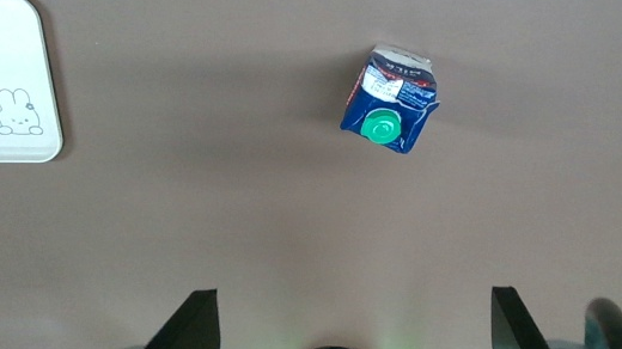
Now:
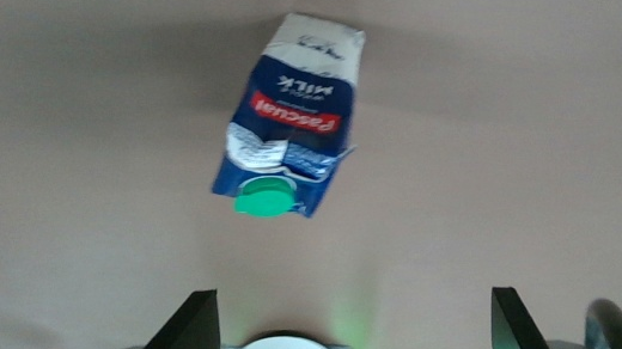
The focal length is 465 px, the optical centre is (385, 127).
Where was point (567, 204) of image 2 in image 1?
[593, 220]
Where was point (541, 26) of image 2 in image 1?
[562, 61]
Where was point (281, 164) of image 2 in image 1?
[396, 98]
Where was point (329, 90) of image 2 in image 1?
[418, 72]
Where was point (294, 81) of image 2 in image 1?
[395, 66]
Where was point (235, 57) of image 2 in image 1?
[333, 77]
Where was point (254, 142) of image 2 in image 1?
[382, 79]
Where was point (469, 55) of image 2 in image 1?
[508, 81]
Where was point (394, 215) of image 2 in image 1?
[445, 224]
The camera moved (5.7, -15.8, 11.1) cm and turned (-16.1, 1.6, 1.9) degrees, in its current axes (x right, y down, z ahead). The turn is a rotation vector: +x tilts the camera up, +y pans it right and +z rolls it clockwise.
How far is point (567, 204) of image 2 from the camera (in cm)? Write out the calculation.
Same point in image 1: (593, 220)
Lens distortion: small
Corrected for the turn = (593, 220) rotated by (16.1, -1.6, -1.9) degrees = (576, 81)
Shift in y = 81 - 204 = -123 px
Pixels from centre = 81 - 127 = -46 px
Depth = (focal length × move down - pixels from centre × move ahead) / shift = (465 × (-15.8) - (-46) × 11.1) / (-123) = (-7347 - (-510.6)) / (-123) = -6836.4 / (-123) = 55.6 cm
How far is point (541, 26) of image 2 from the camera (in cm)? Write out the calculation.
Same point in image 1: (562, 61)
Lens distortion: small
Corrected for the turn = (562, 61) rotated by (16.1, -1.6, -1.9) degrees = (557, -87)
Shift in y = -87 - 26 = -113 px
Pixels from centre = -87 - 127 = -214 px
Depth = (focal length × move down - pixels from centre × move ahead) / shift = (465 × (-15.8) - (-214) × 11.1) / (-113) = (-7347 - (-2375.4)) / (-113) = -4971.6 / (-113) = 44.0 cm
